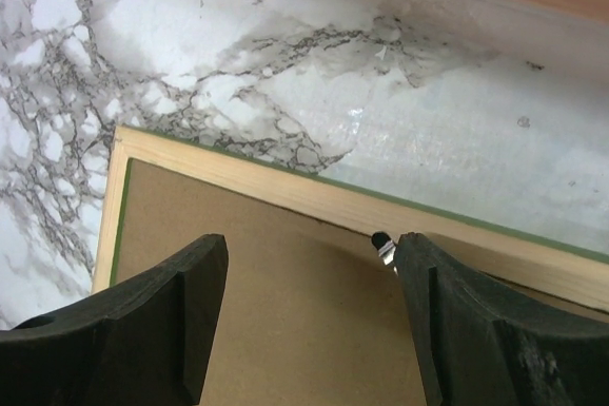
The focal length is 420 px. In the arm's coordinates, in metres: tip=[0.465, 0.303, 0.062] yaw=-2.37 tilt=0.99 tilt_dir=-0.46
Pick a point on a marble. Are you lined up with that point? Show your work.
Marble: at (205, 44)
Going straight down, the gripper lands at: (344, 238)
Gap right in the image ≈ -0.085 m
Gap up in the image ≈ 0.102 m
Image right, in the arm's axes = (cos(yaw), sin(yaw)) = (cos(-2.37), sin(-2.37)) = (-0.717, -0.697)
Image up, in the arm's axes = (-sin(yaw), cos(yaw)) = (0.697, -0.717)
Move = gap right · image right + gap up · image up = -0.085 · (-0.717, -0.697) + 0.102 · (0.697, -0.717) = (0.132, -0.014) m
New position = tip + move = (0.465, 0.303) + (0.132, -0.014) = (0.597, 0.289) m
Length of the move = √(0.132² + (-0.014)²) = 0.133 m
Lined up (within 0.02 m)? 0.133 ≥ 0.02, so no
